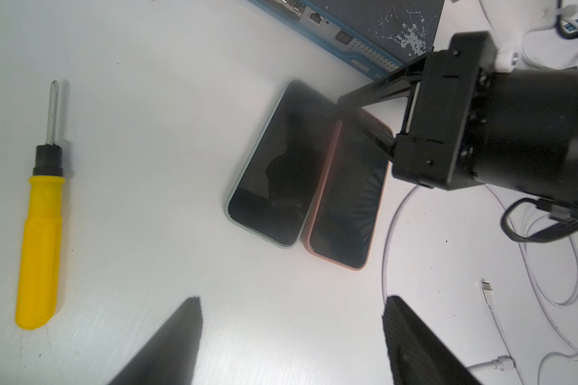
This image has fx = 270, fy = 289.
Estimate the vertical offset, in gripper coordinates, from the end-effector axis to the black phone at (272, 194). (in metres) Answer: 0.051 m down.
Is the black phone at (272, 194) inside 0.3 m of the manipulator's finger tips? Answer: Yes.
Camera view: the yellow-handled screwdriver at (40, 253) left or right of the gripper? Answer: Left.
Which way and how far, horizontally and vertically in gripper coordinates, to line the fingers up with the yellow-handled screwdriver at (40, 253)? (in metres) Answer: 0.167 m to the left, then 0.046 m down.
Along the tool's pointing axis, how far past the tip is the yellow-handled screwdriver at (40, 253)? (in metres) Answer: Around 0.068 m.
